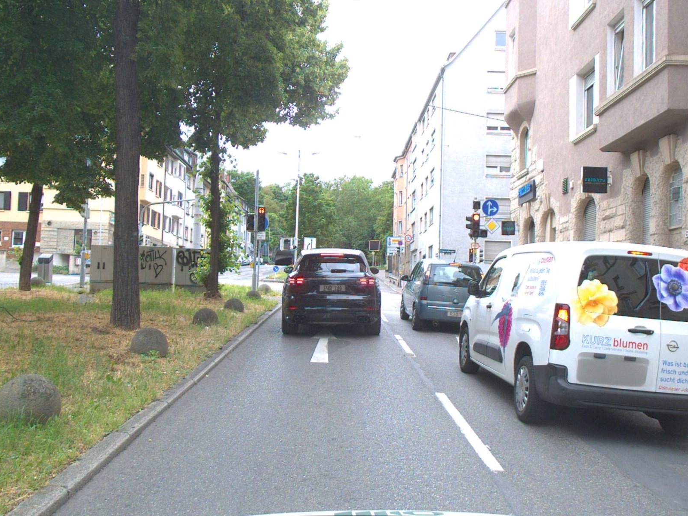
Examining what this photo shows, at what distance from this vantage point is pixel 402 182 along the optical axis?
7378cm

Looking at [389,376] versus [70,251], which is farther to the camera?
[70,251]

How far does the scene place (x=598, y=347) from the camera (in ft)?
20.3

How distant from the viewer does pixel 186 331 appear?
11.8 metres

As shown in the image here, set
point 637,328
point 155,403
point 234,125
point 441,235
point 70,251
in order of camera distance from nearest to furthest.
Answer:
point 637,328 < point 155,403 < point 234,125 < point 441,235 < point 70,251

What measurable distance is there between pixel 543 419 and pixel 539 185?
17948 mm

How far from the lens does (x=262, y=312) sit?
55.8 feet

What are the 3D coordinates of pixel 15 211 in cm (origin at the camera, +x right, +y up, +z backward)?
(-2744, 372, -5831)

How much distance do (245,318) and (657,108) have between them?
30.3ft

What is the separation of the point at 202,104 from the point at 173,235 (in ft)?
203

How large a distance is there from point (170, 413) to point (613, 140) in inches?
501

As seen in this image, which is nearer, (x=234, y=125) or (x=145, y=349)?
(x=145, y=349)

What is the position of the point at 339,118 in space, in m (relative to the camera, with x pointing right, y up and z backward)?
(-0.13, 3.45, -17.90)

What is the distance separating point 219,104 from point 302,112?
2.20 meters

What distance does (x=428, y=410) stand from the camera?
716 cm

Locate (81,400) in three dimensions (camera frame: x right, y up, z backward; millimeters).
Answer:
(-2436, -1257, -6471)

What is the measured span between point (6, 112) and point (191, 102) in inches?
229

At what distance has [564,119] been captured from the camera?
21.0 meters

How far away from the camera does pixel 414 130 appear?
62273 mm

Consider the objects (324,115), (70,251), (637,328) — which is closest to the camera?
(637,328)

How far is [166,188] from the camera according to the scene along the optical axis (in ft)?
237

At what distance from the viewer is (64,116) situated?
12.2 meters
